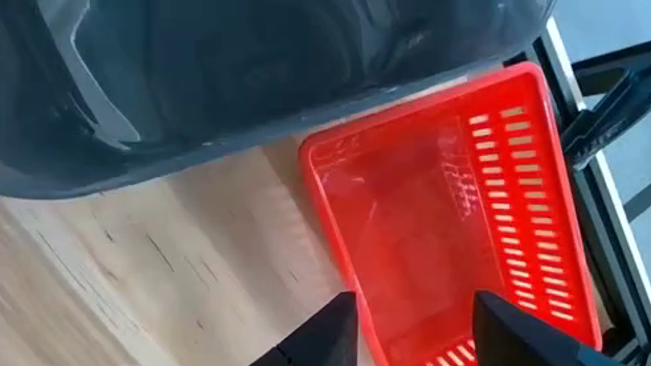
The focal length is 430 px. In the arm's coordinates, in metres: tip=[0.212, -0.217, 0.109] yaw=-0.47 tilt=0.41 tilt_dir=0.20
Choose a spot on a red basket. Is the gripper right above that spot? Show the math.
Red basket: pixel (438, 183)
Going straight down, the gripper lands at: (346, 264)
Error right in the picture ~ 0.066 m
Error up in the picture ~ 0.035 m
Picture right, in the arm's axes = (cos(yaw), sin(yaw)) = (cos(-0.47), sin(-0.47)) = (0.892, -0.453)
Picture up, in the arm's axes = (-sin(yaw), cos(yaw)) = (0.453, 0.892)
Move = error right * picture right + error up * picture up = 0.066 * (0.892, -0.453) + 0.035 * (0.453, 0.892) = (0.075, 0.001) m
New position = tip + move = (0.212, -0.217) + (0.075, 0.001) = (0.287, -0.216) m
Length of the move = sqrt(0.075**2 + 0.001**2) = 0.075 m
Lined up (within 0.02 m)? 0.075 >= 0.02, so no
